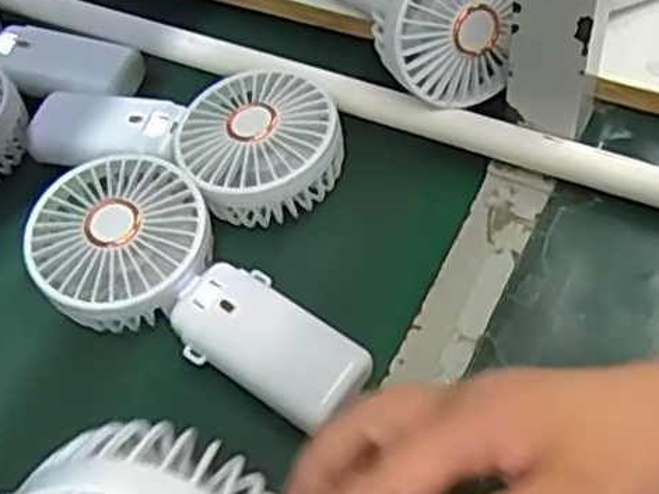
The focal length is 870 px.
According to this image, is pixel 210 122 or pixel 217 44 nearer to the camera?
pixel 210 122

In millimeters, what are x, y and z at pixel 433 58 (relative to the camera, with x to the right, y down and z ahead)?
(53, -97, 440)

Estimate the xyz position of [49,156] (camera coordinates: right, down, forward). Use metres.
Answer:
(-0.160, -0.052, 0.502)

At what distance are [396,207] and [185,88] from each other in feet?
0.558

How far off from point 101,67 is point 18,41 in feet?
0.182

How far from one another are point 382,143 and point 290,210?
2.60 inches

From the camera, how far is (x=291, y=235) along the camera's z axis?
0.460 meters

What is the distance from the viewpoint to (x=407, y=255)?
17.72 inches

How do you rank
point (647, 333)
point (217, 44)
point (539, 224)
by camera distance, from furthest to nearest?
point (217, 44), point (539, 224), point (647, 333)

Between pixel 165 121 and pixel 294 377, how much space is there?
0.578 ft

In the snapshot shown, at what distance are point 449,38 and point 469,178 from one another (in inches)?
2.99

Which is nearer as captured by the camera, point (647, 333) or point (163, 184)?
point (647, 333)

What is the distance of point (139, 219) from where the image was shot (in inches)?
17.07

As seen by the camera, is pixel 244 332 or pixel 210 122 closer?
pixel 244 332

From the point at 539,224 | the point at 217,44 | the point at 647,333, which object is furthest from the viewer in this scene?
the point at 217,44

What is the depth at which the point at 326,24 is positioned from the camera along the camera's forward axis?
536 millimetres

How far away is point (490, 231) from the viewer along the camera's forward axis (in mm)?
446

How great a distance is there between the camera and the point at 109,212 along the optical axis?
43.1 cm

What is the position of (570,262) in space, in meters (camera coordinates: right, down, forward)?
(0.117, 0.007, 0.420)

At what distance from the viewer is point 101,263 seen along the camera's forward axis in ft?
1.387

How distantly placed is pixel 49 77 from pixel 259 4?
0.135 metres

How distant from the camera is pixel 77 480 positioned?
0.801ft

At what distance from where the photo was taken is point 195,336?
1.344ft
